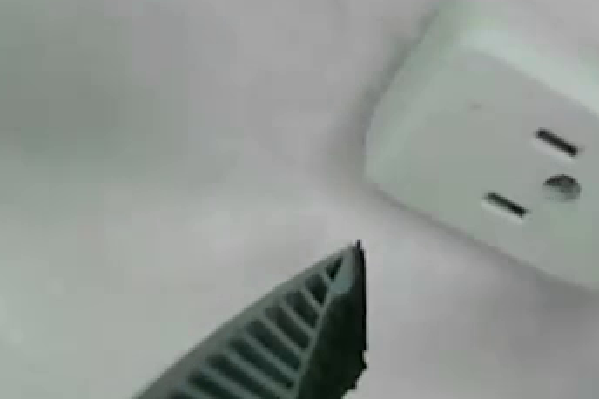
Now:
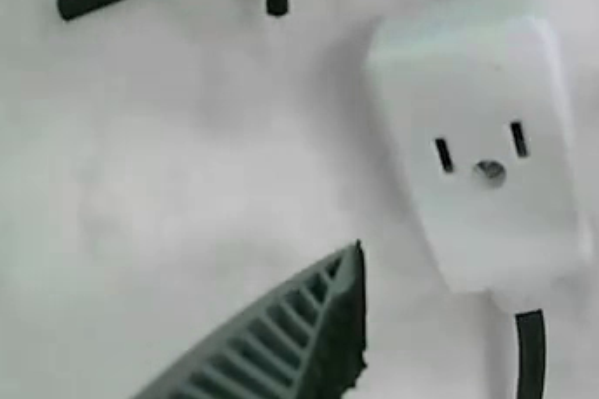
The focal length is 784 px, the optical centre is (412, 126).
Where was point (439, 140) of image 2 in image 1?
moved
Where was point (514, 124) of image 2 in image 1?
moved
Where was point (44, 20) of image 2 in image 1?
out of view
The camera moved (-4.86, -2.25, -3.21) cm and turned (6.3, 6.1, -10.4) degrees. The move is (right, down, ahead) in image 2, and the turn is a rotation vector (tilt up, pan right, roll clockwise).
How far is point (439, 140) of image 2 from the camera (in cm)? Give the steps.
In image 1: it moved, so can't triangulate
Depth by eye ≈ 12.8 cm
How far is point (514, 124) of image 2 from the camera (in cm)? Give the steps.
In image 1: it moved, so can't triangulate
Depth by eye ≈ 12.7 cm
